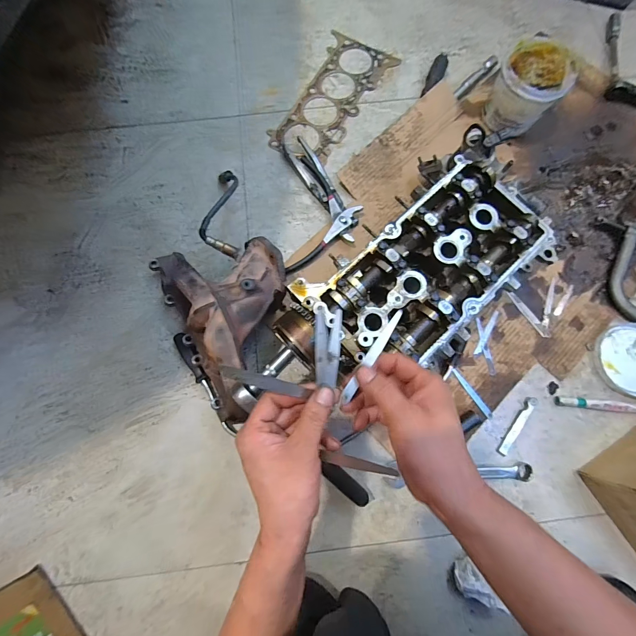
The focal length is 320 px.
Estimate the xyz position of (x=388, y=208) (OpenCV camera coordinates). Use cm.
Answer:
(13.3, -20.7, 60.2)

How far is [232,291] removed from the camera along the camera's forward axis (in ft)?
1.43

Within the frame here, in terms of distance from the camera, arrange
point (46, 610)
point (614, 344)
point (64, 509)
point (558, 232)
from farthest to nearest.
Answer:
point (558, 232) → point (614, 344) → point (64, 509) → point (46, 610)

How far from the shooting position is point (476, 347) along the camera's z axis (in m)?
0.54

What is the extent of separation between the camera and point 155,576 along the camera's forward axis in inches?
18.41

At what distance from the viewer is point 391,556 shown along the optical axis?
1.562 feet

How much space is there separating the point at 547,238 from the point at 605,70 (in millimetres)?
530

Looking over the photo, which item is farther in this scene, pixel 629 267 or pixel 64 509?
pixel 629 267

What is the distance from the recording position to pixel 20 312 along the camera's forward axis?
0.57m

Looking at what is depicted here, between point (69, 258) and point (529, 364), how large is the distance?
2.767 ft

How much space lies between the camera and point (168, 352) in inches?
21.60

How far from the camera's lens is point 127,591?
0.46m

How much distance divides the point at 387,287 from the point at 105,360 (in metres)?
0.49

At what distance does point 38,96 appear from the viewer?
2.225ft

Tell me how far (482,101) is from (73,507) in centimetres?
103.1

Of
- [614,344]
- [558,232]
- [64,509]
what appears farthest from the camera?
[558,232]

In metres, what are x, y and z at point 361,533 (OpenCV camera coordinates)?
(0.066, 0.326, 0.480)

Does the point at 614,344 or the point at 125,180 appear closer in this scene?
the point at 614,344

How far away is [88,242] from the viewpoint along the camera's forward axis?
1.979 ft

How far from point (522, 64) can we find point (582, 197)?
0.27m

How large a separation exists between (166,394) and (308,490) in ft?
1.22

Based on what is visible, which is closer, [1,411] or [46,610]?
[46,610]

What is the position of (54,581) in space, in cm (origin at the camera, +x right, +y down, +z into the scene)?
(-38.1, 38.1, 46.0)
